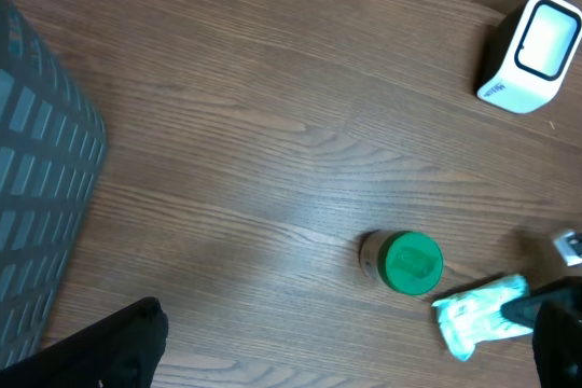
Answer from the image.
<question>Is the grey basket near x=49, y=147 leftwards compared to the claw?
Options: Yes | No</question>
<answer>Yes</answer>
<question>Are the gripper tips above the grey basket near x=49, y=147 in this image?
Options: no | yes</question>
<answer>no</answer>
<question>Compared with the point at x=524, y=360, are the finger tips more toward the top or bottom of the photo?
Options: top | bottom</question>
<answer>top</answer>
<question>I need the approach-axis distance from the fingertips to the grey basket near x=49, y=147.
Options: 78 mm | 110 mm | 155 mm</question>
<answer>155 mm</answer>
